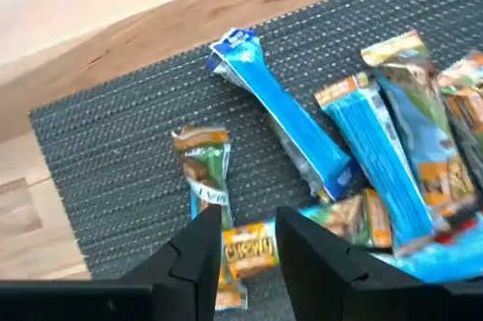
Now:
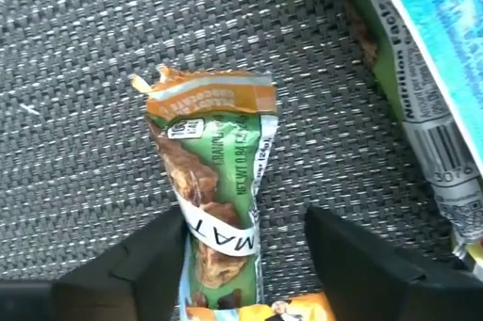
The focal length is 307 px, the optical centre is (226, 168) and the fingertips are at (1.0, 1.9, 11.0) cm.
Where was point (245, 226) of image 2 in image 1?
[220, 189]
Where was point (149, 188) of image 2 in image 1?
[174, 186]
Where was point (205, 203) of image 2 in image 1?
[202, 180]
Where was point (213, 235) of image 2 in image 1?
[207, 195]
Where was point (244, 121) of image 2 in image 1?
[216, 146]
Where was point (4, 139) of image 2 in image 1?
[99, 168]
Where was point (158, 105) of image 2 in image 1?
[181, 142]
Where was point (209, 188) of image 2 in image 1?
[204, 174]
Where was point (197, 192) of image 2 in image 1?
[199, 176]
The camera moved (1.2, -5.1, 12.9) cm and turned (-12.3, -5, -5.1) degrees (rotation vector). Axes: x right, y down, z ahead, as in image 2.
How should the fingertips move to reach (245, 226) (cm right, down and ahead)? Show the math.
In image 1: (220, 189)
Lens distortion: small
With the camera's turn undone = (220, 189) rotated by (12.3, 5, 5.1) degrees = (248, 123)
Shift in y = 123 - 226 = -103 px
Pixels from centre = 123 - 168 = -45 px
Depth = (focal length × move down - pixels from centre × move ahead) / shift = (307 × (-5.1) - (-45) × 12.9) / (-103) = (-1565.7 - (-580.5)) / (-103) = -985.2 / (-103) = 9.6 cm
Right of the camera = (x - centre x) × depth / focal length = (245 - 226) × 9.6 / 307 = 0.6 cm
Down from the camera = (y - centre y) × depth / focal length = (226 - 168) × 9.6 / 307 = 1.8 cm
Offset = (right, down, depth) - fingertips = (0.6, 1.8, 9.6) - (1.0, 1.9, 11.0) = (-0.4, -0.1, -1.4) cm
Between the fingers? yes
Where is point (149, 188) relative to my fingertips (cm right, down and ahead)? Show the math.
In image 1: (174, 186)
Lens distortion: small
With the camera's turn undone = (174, 186) rotated by (12.3, 5, 5.1) degrees = (202, 116)
Shift in y = 116 - 188 = -72 px
Pixels from centre = 116 - 168 = -52 px
Depth = (focal length × move down - pixels from centre × move ahead) / shift = (307 × (-5.1) - (-52) × 12.9) / (-72) = (-1565.7 - (-670.8)) / (-72) = -894.9 / (-72) = 12.4 cm
Right of the camera = (x - centre x) × depth / focal length = (149 - 226) × 12.4 / 307 = -3.1 cm
Down from the camera = (y - centre y) × depth / focal length = (188 - 168) × 12.4 / 307 = 0.8 cm
Offset = (right, down, depth) - fingertips = (-3.1, 0.8, 12.4) - (1.0, 1.9, 11.0) = (-4.1, -1.1, 1.4) cm
Between the fingers? no
